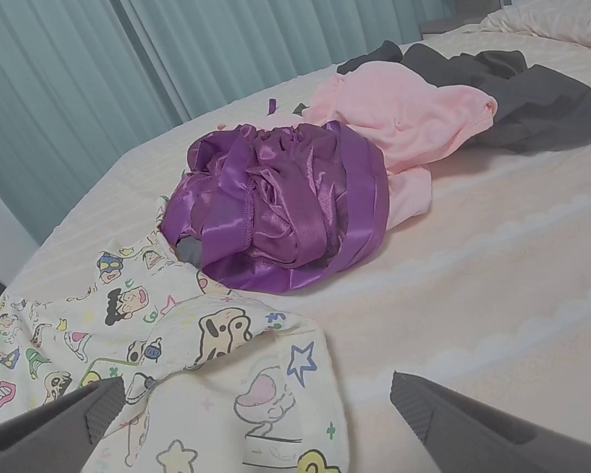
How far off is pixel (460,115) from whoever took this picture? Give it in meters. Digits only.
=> 0.224
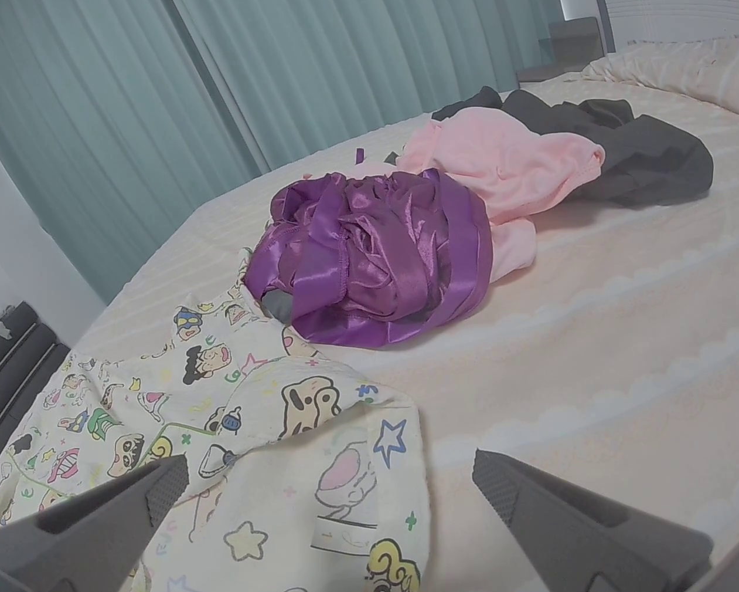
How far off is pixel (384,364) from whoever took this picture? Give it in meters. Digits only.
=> 0.198
